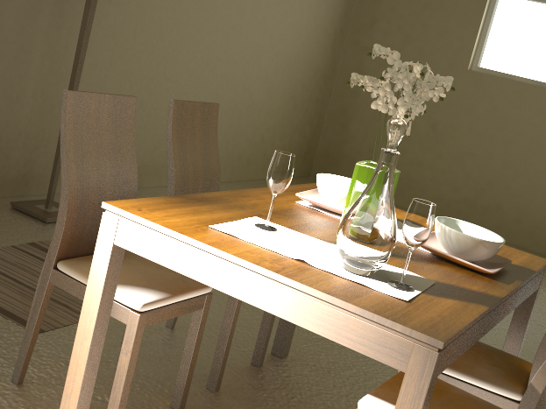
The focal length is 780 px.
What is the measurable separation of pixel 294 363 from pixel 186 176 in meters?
0.99

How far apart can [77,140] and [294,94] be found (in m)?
5.24

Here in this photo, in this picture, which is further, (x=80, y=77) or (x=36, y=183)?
(x=36, y=183)

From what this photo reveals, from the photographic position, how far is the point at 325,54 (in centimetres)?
794

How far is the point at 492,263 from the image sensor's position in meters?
2.58

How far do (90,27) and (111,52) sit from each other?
2.33 feet

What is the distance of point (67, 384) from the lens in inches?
88.8

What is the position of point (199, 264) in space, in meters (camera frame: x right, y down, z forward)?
(-0.19, 0.15, 2.01)

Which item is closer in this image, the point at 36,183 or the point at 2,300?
the point at 2,300

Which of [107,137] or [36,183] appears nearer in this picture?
[107,137]

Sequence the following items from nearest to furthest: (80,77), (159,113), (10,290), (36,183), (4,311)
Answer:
(4,311)
(10,290)
(80,77)
(36,183)
(159,113)

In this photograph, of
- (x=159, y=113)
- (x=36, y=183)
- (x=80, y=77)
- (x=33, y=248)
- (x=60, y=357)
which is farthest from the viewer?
(x=159, y=113)

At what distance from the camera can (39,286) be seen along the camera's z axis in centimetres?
259

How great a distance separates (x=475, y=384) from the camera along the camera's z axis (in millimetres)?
2480

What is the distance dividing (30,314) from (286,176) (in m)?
1.03

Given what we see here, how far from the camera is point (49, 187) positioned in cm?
467

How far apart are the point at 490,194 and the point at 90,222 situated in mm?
5700

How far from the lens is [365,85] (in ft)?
7.47

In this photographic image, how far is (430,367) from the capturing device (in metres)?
1.73

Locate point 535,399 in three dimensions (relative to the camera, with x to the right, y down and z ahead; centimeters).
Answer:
(63, 47, 188)

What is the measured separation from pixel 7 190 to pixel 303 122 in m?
3.82

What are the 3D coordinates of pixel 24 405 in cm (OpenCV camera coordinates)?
(-81, 65, 256)

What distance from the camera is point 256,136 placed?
724cm
